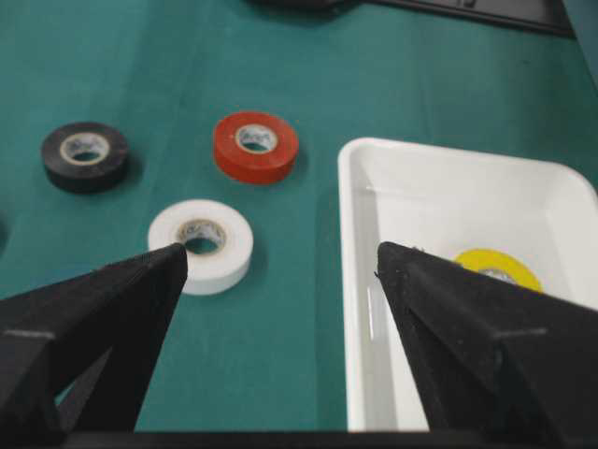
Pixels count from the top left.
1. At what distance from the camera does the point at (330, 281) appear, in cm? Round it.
roughly 45 centimetres
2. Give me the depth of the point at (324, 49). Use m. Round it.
roughly 0.66 metres
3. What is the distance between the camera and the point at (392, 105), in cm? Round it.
roughly 61 centimetres
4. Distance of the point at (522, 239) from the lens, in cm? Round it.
roughly 51 centimetres
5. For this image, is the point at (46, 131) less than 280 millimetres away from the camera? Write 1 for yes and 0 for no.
0
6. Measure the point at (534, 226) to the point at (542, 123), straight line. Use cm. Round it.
roughly 16 centimetres
